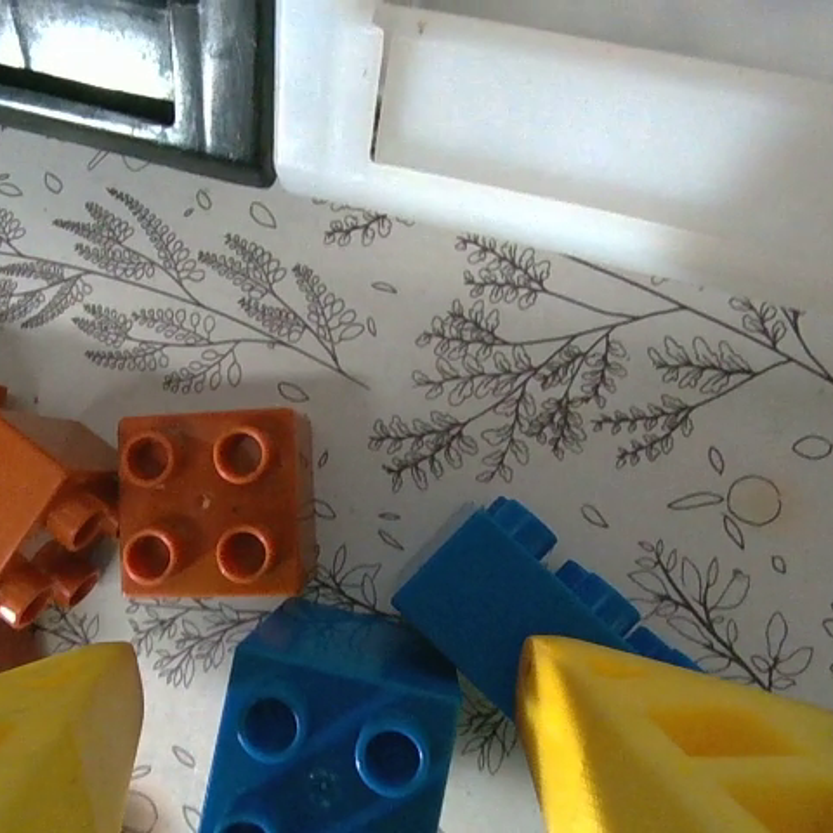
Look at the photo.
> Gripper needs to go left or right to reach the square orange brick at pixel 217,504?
left
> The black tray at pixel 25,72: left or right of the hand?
Confirmed: left.
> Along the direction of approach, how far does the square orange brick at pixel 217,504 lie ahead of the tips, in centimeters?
I'd say 2.7 centimeters.
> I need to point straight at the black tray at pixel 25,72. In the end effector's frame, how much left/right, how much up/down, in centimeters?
You'd move 5.0 centimeters to the left and 7.6 centimeters up.
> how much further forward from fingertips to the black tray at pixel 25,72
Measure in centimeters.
That'd be 5.5 centimeters.
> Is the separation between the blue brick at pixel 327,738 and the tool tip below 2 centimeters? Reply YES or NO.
YES
